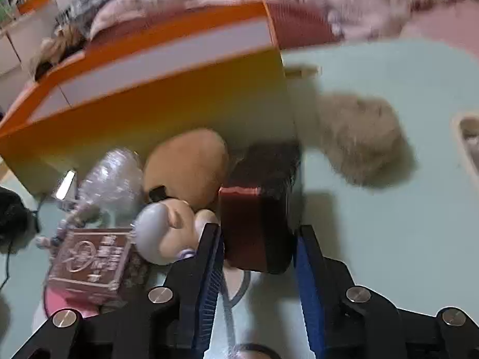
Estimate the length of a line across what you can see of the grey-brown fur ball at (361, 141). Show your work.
Physical span ≈ 4.9 cm
Endpoints: (358, 95), (364, 183)
Span in pixels = sqrt((364 - 358)^2 + (183 - 95)^2) = 88 px
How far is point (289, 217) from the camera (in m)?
0.11
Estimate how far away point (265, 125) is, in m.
0.19
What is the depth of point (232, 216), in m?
0.11
